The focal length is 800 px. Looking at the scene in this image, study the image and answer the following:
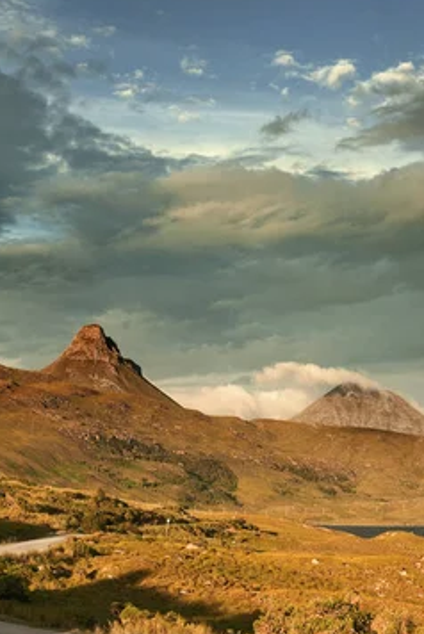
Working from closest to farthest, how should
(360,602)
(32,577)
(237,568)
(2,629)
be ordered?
1. (2,629)
2. (360,602)
3. (32,577)
4. (237,568)

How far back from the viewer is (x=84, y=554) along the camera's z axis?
56348 mm

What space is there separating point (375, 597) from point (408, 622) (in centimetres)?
1734

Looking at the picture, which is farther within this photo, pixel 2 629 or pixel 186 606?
pixel 186 606

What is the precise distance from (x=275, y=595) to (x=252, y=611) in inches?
146

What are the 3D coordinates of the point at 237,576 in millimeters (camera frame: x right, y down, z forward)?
(1634, 16583, 50627)

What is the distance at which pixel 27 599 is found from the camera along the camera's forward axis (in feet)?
126

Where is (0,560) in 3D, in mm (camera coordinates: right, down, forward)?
(-13009, 15062, 48343)

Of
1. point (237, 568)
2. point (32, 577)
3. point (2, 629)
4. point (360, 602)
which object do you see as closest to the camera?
point (2, 629)

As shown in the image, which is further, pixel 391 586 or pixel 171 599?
pixel 391 586

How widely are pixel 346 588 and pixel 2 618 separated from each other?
25.4 meters

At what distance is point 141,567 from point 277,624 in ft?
91.7

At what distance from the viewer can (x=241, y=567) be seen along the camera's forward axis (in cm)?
5472

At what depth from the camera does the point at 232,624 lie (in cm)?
3382

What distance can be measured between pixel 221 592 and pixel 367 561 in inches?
1033

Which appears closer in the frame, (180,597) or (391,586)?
(180,597)

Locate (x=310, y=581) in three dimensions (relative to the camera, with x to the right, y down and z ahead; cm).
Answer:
(623, 1680, 5048)

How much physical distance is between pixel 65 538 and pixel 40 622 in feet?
131

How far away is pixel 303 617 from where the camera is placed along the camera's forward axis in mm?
25457

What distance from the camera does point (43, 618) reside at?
30.6 metres

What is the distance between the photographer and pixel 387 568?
60945mm

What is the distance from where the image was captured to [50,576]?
1800 inches

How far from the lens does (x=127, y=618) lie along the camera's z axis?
27.7m
